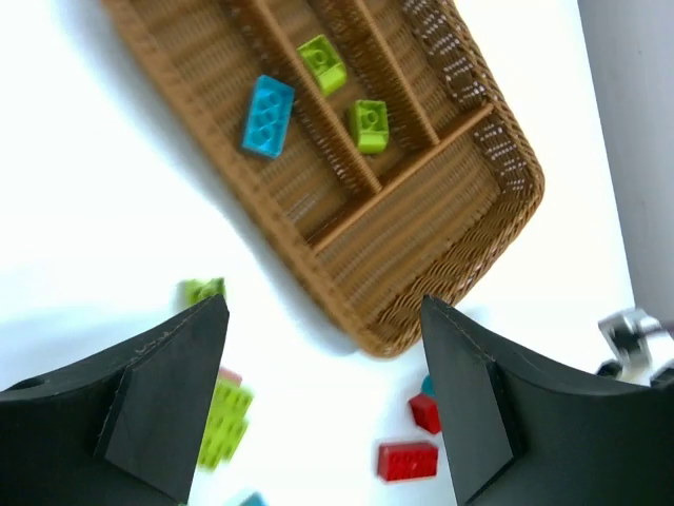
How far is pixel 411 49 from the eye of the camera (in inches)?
17.88

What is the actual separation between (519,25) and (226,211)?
0.46 meters

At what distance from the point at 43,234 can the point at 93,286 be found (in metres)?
0.05

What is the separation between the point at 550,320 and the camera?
0.54 m

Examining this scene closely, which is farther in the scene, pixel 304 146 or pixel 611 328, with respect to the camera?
pixel 304 146

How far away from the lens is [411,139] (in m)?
0.42

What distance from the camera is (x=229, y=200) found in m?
0.37

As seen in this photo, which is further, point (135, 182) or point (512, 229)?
point (512, 229)

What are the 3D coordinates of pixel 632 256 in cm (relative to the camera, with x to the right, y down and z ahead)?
(46.2, 0.5, 64.7)

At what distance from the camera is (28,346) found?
306mm

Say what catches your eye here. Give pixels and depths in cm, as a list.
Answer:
- red brick (408, 461): 42.0 cm

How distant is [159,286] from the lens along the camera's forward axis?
1.133 feet

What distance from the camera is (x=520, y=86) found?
1.752 feet

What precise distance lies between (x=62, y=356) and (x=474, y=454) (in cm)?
33.2

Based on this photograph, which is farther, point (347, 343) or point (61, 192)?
point (347, 343)

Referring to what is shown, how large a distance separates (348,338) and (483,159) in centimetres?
26.8

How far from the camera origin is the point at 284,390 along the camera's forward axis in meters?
0.39

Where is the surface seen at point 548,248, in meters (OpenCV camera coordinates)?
(0.276, -0.007, 0.547)
